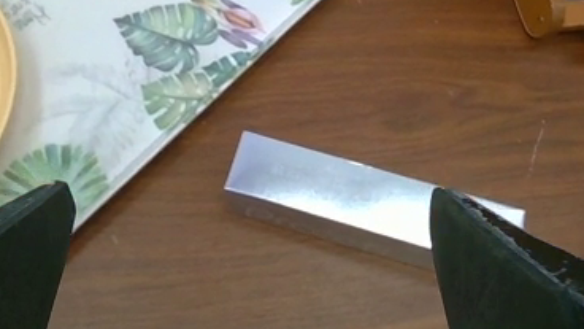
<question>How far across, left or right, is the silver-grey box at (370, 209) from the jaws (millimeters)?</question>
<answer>right: 58 mm</answer>
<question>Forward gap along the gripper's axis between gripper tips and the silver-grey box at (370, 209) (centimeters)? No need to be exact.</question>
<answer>about 10 cm</answer>
